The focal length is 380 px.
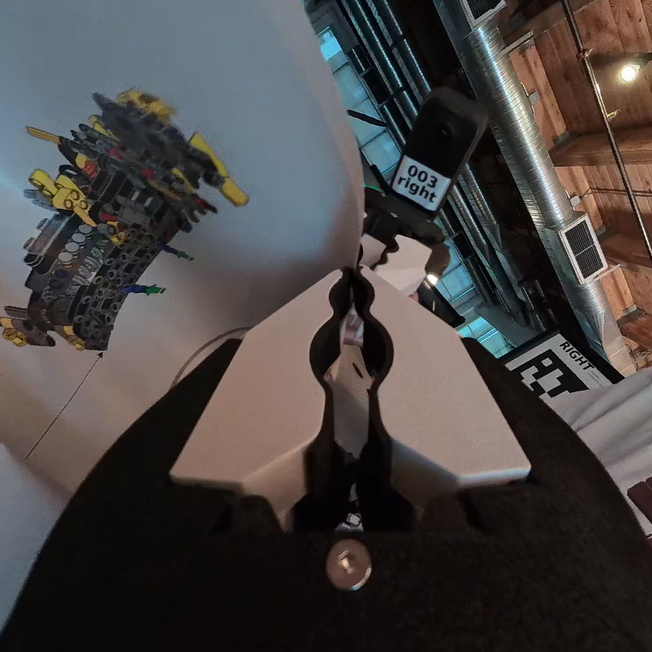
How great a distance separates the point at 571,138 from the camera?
3.778m

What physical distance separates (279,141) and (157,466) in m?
0.097

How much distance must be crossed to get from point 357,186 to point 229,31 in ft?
0.180

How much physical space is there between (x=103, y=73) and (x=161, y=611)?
0.152 metres

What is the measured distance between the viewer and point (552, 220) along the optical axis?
3619 millimetres

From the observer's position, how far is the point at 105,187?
6.09 inches

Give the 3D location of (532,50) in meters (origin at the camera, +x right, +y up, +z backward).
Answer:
(2.129, 2.836, -3.482)

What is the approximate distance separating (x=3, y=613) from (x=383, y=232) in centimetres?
23.1

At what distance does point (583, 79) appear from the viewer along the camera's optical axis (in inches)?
124.54

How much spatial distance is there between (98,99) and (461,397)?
0.156 m

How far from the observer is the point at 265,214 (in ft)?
0.458

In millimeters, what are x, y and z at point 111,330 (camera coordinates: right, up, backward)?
(-109, -1, -205)

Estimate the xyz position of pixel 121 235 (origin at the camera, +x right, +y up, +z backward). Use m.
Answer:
(-0.088, 0.041, -0.171)

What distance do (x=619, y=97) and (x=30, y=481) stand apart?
442.3 cm

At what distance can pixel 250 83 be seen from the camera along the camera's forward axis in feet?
0.359

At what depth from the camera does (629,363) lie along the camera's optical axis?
13.818 ft

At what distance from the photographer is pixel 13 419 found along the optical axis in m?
0.139

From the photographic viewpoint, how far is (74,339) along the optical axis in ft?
0.598
